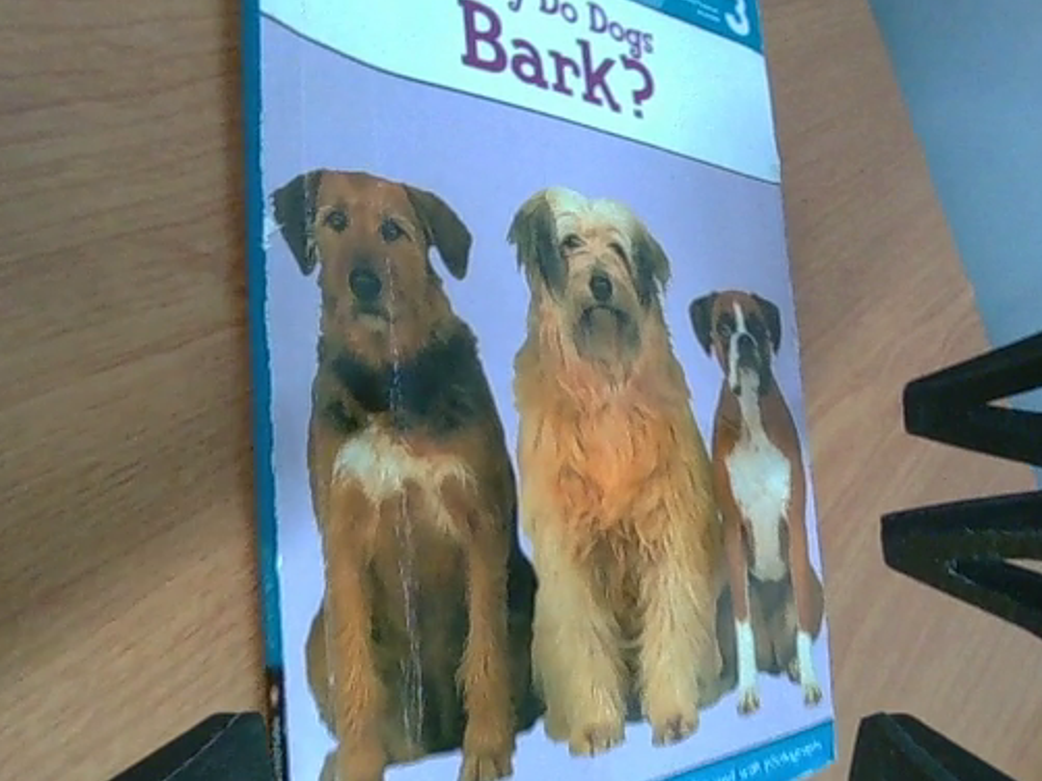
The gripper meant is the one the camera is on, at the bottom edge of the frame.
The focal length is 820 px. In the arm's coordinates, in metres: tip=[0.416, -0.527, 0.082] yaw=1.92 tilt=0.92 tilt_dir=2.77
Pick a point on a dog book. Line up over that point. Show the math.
Dog book: at (544, 563)
Where the gripper would land: (333, 722)
Error right in the picture ~ 0.044 m
Error up in the picture ~ 0.030 m
Picture right, in the arm's axes = (cos(yaw), sin(yaw)) = (cos(1.92), sin(1.92)) = (-0.342, 0.940)
Picture up, in the arm's axes = (-sin(yaw), cos(yaw)) = (-0.940, -0.342)
Move = error right * picture right + error up * picture up = 0.044 * (-0.342, 0.940) + 0.030 * (-0.940, -0.342) = (-0.043, 0.031) m
New position = tip + move = (0.416, -0.527) + (-0.043, 0.031) = (0.373, -0.496) m
Distance to move = sqrt((-0.043)**2 + 0.031**2) = 0.053 m
Already lined up (within 0.02 m)? 0.053 >= 0.02, so no
